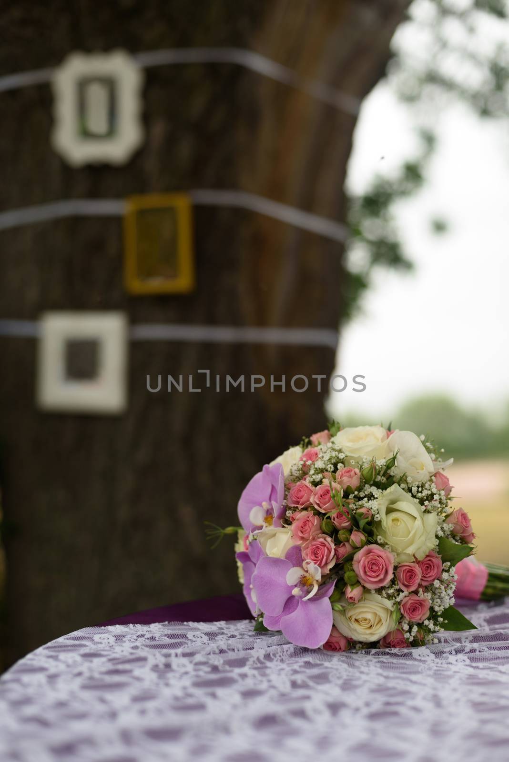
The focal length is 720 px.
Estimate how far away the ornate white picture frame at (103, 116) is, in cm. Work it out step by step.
Opposite edges: (95, 53), (95, 165)
Actual span: about 35.3 cm
Apparent span = 165 - 53 = 112 px
Distance = focal length * actual span / apparent span = 720 * 35.3 / 112 = 226.9 cm
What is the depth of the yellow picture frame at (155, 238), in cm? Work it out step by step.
Opposite edges: (159, 193), (159, 294)
Actual span: about 31.4 cm
Apparent span = 294 - 193 = 101 px
Distance = focal length * actual span / apparent span = 720 * 31.4 / 101 = 223.8 cm
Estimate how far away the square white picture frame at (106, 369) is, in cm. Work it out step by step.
Opposite edges: (82, 311), (82, 413)
Actual span: about 32.8 cm
Apparent span = 413 - 311 = 102 px
Distance = focal length * actual span / apparent span = 720 * 32.8 / 102 = 231.5 cm
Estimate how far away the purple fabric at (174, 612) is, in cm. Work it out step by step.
Opposite edges: (101, 623), (249, 611)
Actual span: about 24.1 cm
Apparent span = sqrt((249 - 101)^2 + (623 - 611)^2) = 148 px
Distance = focal length * actual span / apparent span = 720 * 24.1 / 148 = 117.2 cm
